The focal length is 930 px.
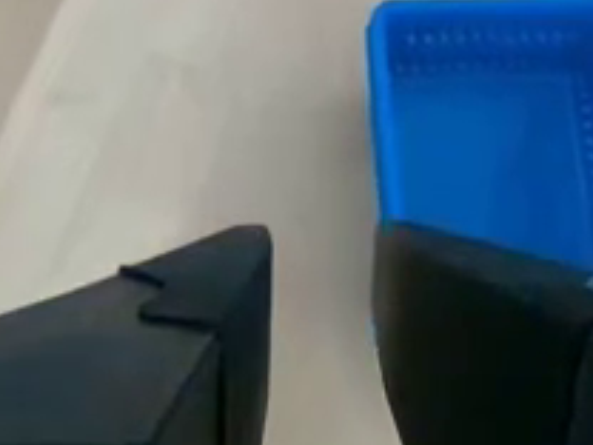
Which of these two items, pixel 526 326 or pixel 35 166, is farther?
pixel 35 166

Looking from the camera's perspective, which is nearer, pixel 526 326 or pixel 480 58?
pixel 526 326

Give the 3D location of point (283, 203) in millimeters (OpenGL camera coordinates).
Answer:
(-7, 9, -440)

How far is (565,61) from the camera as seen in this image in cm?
43.3

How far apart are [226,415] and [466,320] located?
28 millimetres

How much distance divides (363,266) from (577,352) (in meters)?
0.367

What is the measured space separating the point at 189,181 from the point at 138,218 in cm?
3.0

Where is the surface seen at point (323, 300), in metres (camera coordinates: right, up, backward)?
(0.011, -0.035, -0.428)

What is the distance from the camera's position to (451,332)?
0.264ft

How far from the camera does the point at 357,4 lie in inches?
17.97

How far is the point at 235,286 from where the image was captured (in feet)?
0.267

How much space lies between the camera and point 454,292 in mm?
86

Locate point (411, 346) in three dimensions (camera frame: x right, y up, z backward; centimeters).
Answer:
(1.1, -1.1, -8.9)

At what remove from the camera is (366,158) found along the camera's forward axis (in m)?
0.444

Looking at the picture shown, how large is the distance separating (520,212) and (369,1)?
0.413 ft

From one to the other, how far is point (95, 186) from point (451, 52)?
0.177 metres

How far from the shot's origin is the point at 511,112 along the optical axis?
0.442 metres

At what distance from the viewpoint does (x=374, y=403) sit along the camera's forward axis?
16.50 inches

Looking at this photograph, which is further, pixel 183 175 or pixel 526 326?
pixel 183 175

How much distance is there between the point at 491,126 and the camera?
441 millimetres
